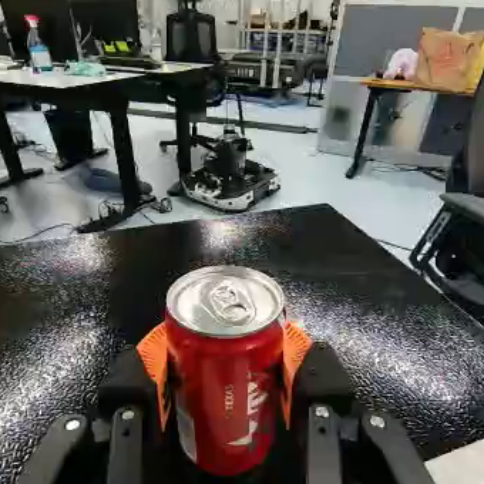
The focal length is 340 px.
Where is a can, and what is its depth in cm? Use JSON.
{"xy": [227, 309], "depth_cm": 16.1}
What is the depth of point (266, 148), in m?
3.465
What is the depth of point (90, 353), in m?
0.257
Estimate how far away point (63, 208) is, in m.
2.252
